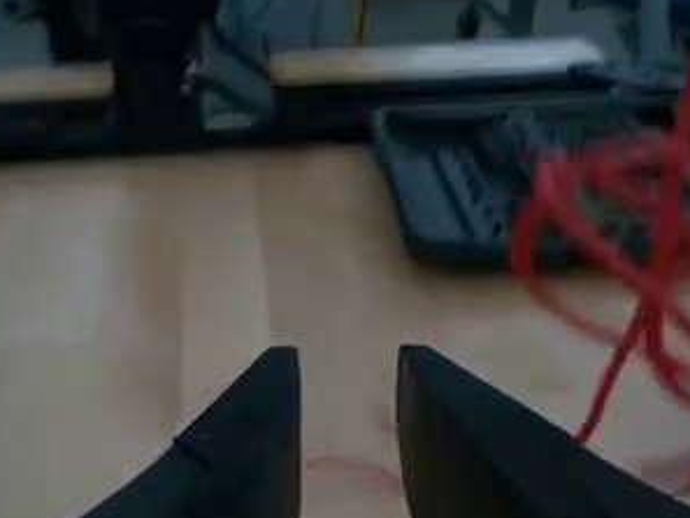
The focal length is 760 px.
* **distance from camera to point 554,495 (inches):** 2.6
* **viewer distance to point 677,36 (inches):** 70.5
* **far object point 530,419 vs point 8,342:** point 8,342
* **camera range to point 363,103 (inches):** 21.7
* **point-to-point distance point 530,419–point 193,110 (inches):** 17.9
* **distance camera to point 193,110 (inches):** 19.8
